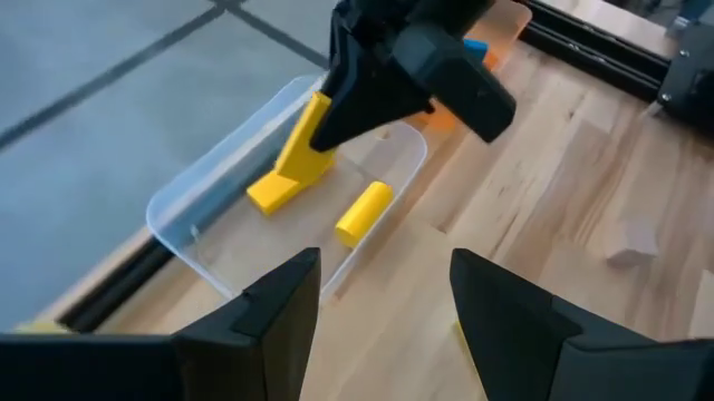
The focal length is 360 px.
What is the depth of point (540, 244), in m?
0.355
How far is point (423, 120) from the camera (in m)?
0.422
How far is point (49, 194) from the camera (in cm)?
127.9
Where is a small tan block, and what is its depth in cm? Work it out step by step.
Location: (630, 240)
Edge pixels: (630, 219), (630, 265)
Size in pixels = 265 − 219 = 46 px
Physical size ≈ 4.4 cm
Distance = focal length × physical size / size in pixels = 360 × 4.4 / 46 = 34.4 cm
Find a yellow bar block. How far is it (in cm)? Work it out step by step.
Location: (355, 223)
Edge pixels: (340, 241), (386, 185)
Size in pixels = √((386 − 340)² + (241 − 185)²) = 72 px
Physical size ≈ 6.7 cm
Distance = focal length × physical size / size in pixels = 360 × 6.7 / 72 = 33.5 cm
